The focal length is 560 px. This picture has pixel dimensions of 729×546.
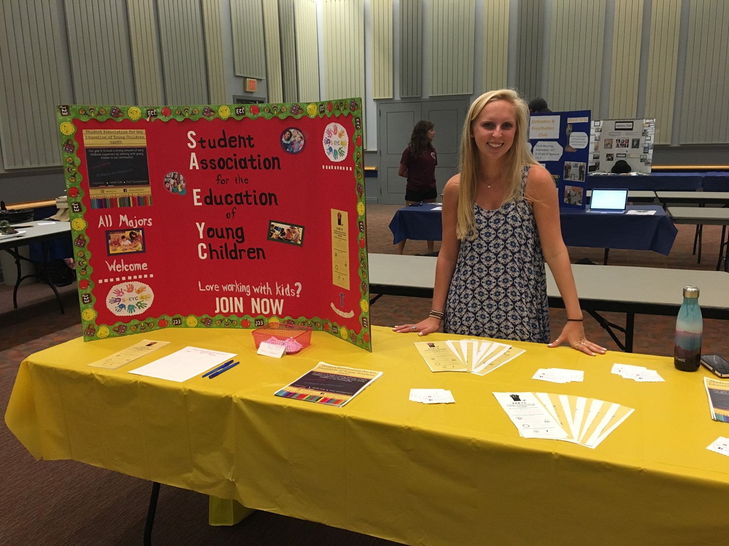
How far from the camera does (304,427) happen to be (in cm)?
133

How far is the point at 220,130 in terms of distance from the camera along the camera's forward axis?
1.81m

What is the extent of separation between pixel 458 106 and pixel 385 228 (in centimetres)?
394

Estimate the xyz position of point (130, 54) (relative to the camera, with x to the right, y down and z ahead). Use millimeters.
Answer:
(-3303, -3087, 7867)

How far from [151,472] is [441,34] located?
11161 mm

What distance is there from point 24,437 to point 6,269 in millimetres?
5307

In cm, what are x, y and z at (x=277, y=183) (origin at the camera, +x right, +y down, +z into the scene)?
(-28, -29, 179)

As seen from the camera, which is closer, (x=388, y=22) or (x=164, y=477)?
(x=164, y=477)

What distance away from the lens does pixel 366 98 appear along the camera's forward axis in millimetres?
12281

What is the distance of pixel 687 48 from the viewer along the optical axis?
9.79 metres

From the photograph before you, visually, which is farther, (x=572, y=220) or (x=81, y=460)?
(x=572, y=220)

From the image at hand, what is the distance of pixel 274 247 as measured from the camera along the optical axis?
1840 millimetres

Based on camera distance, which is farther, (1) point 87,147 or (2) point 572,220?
(2) point 572,220

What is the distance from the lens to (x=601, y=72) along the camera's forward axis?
1027cm

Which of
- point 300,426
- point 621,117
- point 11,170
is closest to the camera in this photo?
point 300,426

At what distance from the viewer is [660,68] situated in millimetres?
9961

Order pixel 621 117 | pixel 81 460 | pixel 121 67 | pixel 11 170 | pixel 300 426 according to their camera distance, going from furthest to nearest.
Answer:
pixel 621 117 > pixel 121 67 > pixel 11 170 > pixel 81 460 > pixel 300 426

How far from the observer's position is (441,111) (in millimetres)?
11602

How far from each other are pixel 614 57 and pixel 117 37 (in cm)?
833

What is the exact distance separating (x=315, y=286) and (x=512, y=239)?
664mm

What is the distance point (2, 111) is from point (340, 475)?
6.83m

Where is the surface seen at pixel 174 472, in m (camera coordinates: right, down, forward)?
(-0.52, 0.55, 1.53)

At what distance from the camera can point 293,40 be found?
11.7 metres
